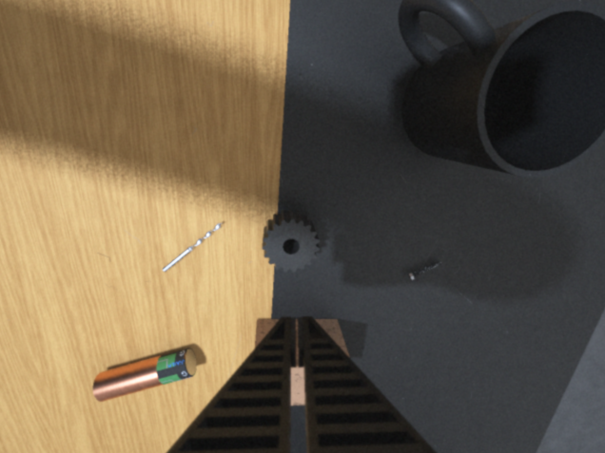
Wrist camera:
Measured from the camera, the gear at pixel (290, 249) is 20.4 cm away.
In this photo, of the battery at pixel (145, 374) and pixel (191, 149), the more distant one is the battery at pixel (145, 374).
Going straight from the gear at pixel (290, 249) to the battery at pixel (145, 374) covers 14.3 cm.
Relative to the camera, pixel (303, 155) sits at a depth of 19.8 cm.
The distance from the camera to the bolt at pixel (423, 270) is 23.3 cm.
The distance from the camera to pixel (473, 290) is 24.7 cm.
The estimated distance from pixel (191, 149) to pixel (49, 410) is 24.7 cm.
